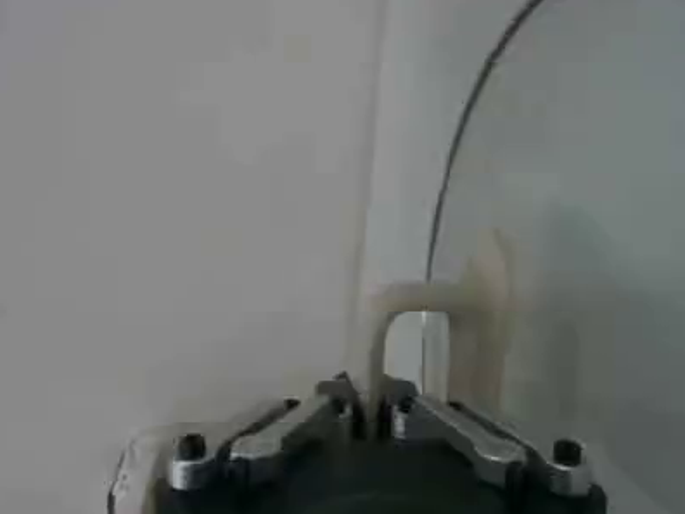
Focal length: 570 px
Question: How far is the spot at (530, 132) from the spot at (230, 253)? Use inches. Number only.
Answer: 14.6

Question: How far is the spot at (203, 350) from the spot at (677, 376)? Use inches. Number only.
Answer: 19.3

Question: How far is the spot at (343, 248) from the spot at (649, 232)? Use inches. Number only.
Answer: 16.1

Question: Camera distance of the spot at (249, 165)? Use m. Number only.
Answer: 0.542

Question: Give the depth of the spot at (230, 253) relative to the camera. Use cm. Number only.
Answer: 56.6

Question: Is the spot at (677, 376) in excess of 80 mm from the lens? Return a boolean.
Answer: true

